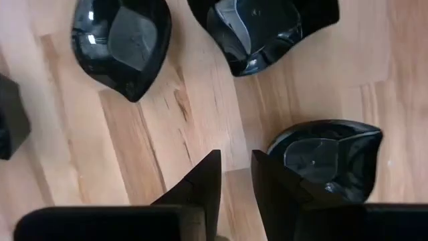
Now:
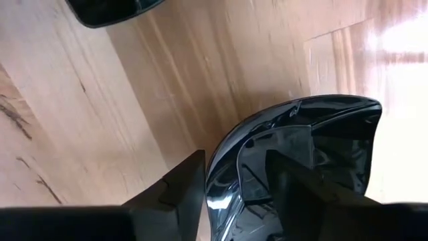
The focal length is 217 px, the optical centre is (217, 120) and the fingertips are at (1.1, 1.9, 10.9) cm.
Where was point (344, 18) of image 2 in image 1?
[370, 77]
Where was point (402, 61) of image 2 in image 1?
[418, 110]
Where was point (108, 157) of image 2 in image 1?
[217, 136]
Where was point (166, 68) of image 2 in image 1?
[257, 97]
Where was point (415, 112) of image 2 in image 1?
out of view
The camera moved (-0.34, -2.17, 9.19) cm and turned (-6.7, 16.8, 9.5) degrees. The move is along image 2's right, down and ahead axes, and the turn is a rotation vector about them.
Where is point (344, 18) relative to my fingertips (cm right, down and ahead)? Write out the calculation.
In image 1: (370, 77)
Lens distortion: small
With the camera's turn undone = (370, 77) rotated by (6.7, -16.8, -9.5) degrees = (283, 40)
Parallax in x = 283 - 344 = -61 px
Pixels from centre = 283 - 217 = 66 px
Depth = (focal length × move right - pixels from centre × move ahead) / parallax = (217 × (-0.34) - 66 × 9.19) / (-61) = (-73.78 - 606.54) / (-61) = -680.32 / (-61) = 11.2 cm
Right of the camera = (x - centre x) × depth / focal length = (344 - 217) × 11.2 / 217 = 6.6 cm
Down from the camera = (y - centre y) × depth / focal length = (18 - 120) × 11.2 / 217 = -5.3 cm
Offset = (right, down, depth) - fingertips = (6.6, -5.3, 11.2) - (1.1, 1.9, 10.9) = (5.5, -7.2, 0.3) cm
Is that point where the fingertips would close? no
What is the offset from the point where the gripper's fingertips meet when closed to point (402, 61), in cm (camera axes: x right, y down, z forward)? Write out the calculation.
In image 1: (418, 110)
Lens distortion: small
With the camera's turn undone = (418, 110) rotated by (6.7, -16.8, -9.5) degrees = (320, 66)
Parallax in x = 320 - 402 = -82 px
Pixels from centre = 320 - 217 = 103 px
Depth = (focal length × move right - pixels from centre × move ahead) / parallax = (217 × (-0.34) - 103 × 9.19) / (-82) = (-73.78 - 946.57) / (-82) = -1020.35 / (-82) = 12.4 cm
Right of the camera ≈ 10.8 cm
Down from the camera ≈ -3.4 cm
Offset = (right, down, depth) - fingertips = (10.8, -3.4, 12.4) - (1.1, 1.9, 10.9) = (9.7, -5.3, 1.5) cm
Is that point where the fingertips would close? no
